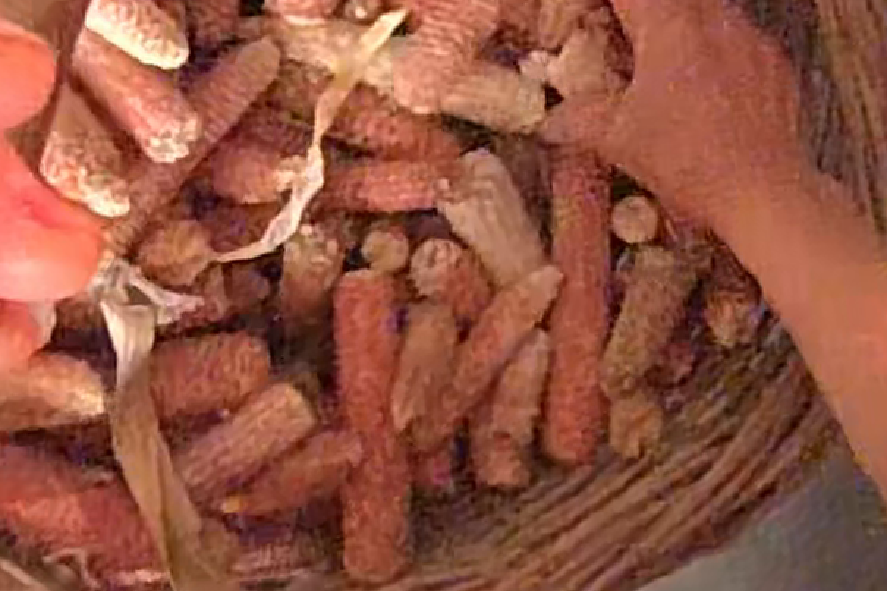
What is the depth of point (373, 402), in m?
0.488
